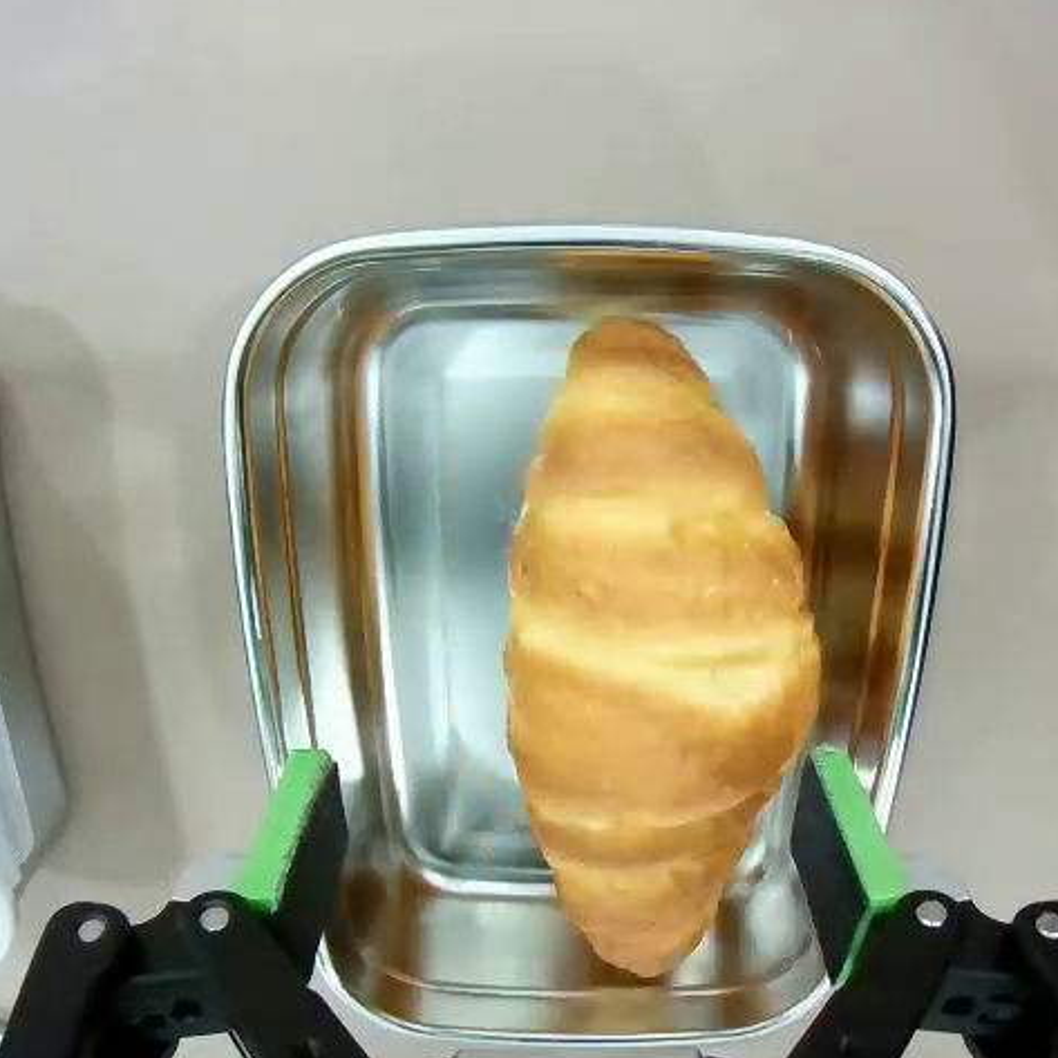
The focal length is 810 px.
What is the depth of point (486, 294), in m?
0.17
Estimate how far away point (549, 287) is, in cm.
16.5
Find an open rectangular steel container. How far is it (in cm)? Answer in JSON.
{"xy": [309, 660], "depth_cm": 16.1}
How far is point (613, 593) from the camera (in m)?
0.13
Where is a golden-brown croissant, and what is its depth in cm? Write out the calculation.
Position in the image: (656, 652)
Edges: (506, 649), (819, 649)
Span in the image = 819 - 506 = 313 px
Real span ≈ 5.6 cm
Depth = focal length * real span / span in the image = 810 * 5.6 / 313 = 14.5 cm
